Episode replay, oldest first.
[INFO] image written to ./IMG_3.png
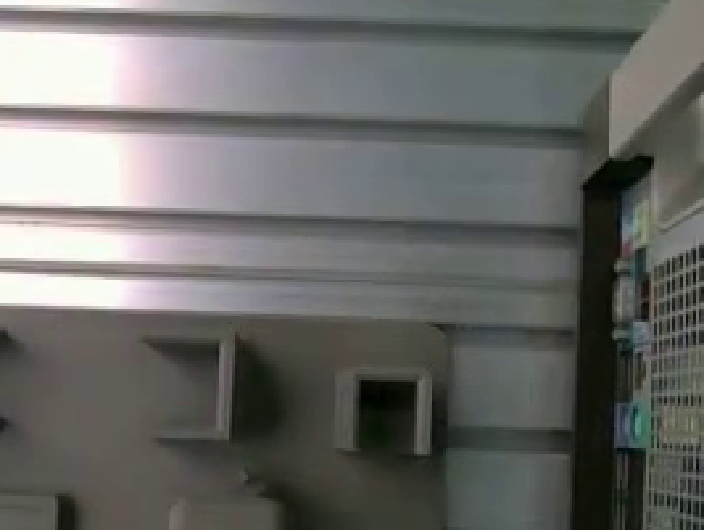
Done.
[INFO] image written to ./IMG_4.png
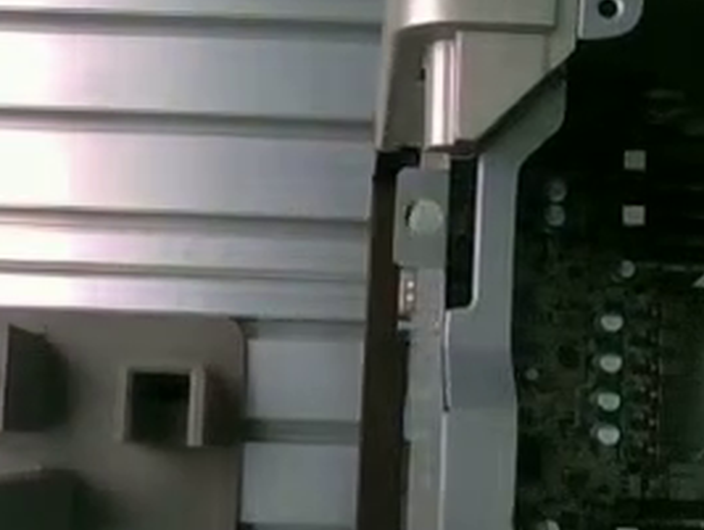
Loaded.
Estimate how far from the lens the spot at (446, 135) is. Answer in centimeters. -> 25.3
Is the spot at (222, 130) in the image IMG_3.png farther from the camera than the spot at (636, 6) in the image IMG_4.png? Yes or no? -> yes
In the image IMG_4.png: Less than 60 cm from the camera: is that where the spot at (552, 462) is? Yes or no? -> yes
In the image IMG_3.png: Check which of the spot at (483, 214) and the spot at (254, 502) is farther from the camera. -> spot at (483, 214)
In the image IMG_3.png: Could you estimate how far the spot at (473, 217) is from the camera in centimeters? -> 41.7
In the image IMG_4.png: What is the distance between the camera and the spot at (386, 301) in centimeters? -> 39.0
